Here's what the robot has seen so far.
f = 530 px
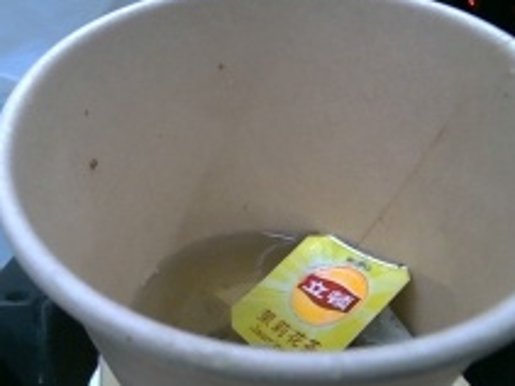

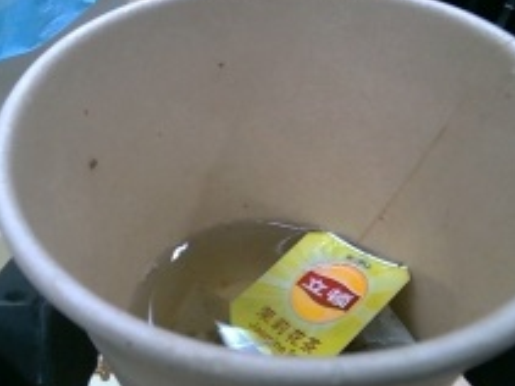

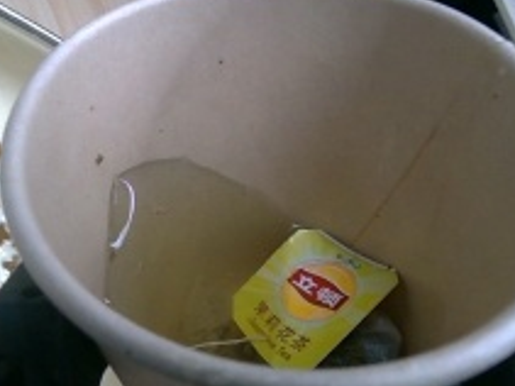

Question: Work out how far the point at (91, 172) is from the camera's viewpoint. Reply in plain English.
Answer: The distance from the camera to the point at (91, 172) is 0.086 m.

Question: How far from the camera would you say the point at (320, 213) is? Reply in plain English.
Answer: The distance between the lens and the point at (320, 213) is 0.133 m.

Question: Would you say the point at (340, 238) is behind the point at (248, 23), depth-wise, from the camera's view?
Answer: Yes

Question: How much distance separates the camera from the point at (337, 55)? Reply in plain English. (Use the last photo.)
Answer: From where the picture was taken, the point at (337, 55) is about 0.098 m away.

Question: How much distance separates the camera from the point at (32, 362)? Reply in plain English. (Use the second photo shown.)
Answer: The estimated depth of the point at (32, 362) from the camera is 0.068 m.

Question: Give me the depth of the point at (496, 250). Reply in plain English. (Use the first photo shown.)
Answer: The distance from the camera to the point at (496, 250) is 0.081 m.

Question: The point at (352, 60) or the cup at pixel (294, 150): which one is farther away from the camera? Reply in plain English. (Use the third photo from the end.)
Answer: Of the two, the point at (352, 60) and the cup at pixel (294, 150), the farther is the cup at pixel (294, 150).

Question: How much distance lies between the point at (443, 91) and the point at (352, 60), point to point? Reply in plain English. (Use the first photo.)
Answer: A string stretched from the point at (443, 91) to the point at (352, 60) would measure 0.017 m.

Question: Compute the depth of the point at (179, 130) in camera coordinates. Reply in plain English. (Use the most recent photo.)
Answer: The point at (179, 130) has a depth from the camera of 0.106 m.

